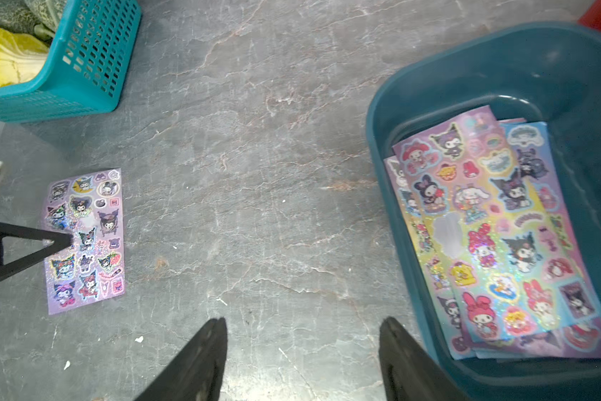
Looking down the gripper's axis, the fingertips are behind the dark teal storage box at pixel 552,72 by 5 inches.
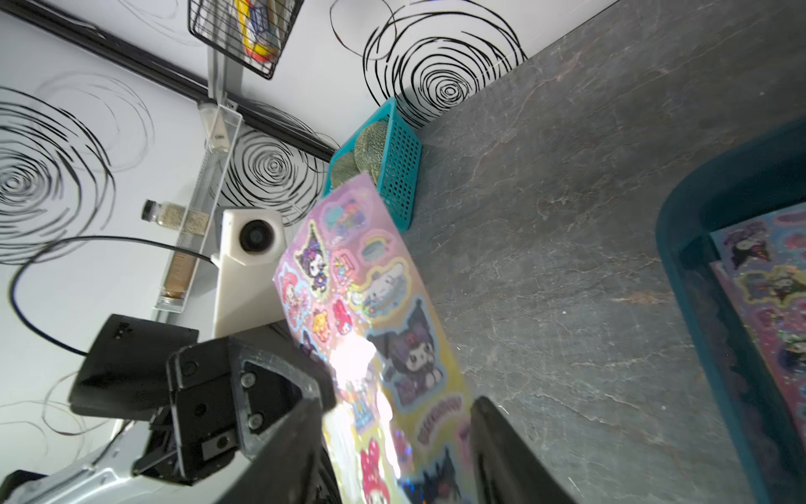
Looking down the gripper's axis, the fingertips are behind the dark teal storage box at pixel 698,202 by 5 inches.
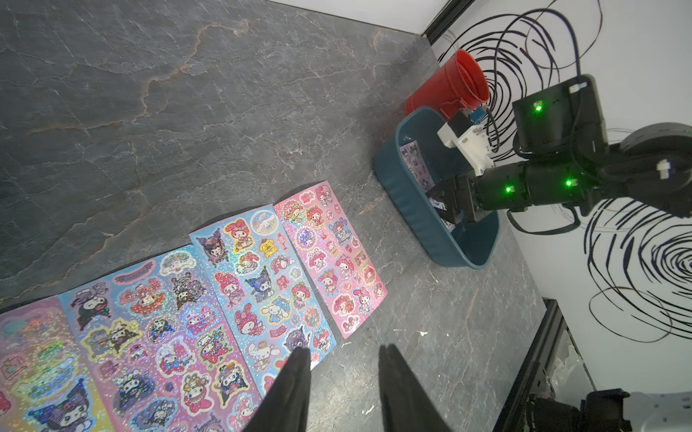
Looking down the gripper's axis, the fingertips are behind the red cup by 15 inches.
